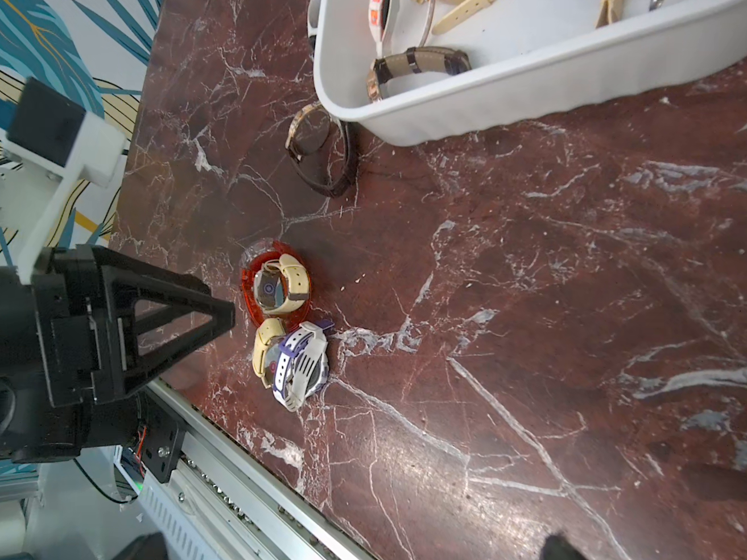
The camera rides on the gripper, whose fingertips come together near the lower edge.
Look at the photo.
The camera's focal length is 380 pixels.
[request] how far ahead along the gripper direction is the brown leather watch at x=440, y=60
I need it in millimeters. Number only.
[reply] 239
[request] Tell me the sideways offset of the brown leather watch at x=440, y=60 relative to the end effector. I need it in millimeters.
[reply] 60 right
